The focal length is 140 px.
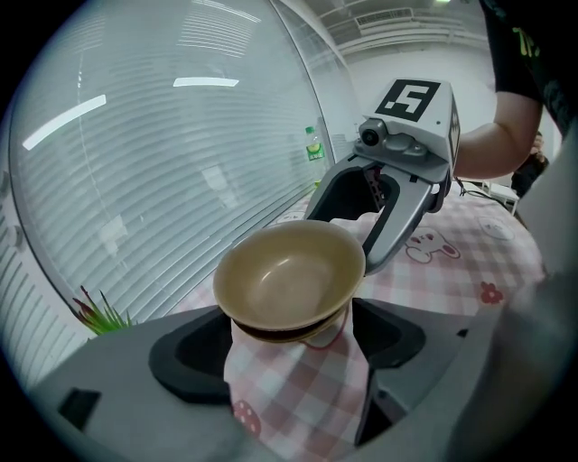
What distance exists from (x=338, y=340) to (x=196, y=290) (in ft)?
0.857

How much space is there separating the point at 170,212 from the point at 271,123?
16.17 inches

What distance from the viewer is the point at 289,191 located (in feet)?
1.612

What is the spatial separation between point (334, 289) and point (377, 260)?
39 mm

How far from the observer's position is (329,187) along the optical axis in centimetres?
15.3

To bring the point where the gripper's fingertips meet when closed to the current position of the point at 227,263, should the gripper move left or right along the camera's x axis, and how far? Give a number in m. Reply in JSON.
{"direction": "left", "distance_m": 0.059}

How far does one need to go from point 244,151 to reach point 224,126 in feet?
0.269

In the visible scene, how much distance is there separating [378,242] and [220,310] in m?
0.118

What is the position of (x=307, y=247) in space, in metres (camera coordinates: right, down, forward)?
(0.014, 0.013, 0.116)

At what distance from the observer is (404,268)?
0.135 meters

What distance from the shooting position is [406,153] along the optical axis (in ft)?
0.288

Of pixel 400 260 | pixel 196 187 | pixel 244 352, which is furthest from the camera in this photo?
pixel 196 187

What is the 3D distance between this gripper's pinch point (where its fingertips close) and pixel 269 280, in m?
0.029

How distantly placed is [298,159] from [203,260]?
49.4 centimetres

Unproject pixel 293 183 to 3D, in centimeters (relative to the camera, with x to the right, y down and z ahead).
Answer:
(0.7, -18.7, 50.5)

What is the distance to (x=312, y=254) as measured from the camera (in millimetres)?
114

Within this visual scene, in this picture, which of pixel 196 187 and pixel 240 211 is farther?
pixel 240 211

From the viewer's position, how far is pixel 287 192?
48.4 cm

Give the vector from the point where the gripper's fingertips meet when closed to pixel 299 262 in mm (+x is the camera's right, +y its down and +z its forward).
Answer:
(-1, -27, 6)

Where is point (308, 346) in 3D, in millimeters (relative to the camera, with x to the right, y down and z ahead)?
(16, 107, 104)

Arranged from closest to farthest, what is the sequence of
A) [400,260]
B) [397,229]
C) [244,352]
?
[397,229] < [244,352] < [400,260]

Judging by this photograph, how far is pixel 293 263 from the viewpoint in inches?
4.60

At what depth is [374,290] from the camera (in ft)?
0.426

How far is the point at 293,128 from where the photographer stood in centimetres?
47.2

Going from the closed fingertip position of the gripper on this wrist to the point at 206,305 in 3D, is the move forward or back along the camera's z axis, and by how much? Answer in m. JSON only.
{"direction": "forward", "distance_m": 0.073}

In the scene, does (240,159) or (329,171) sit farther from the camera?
(240,159)
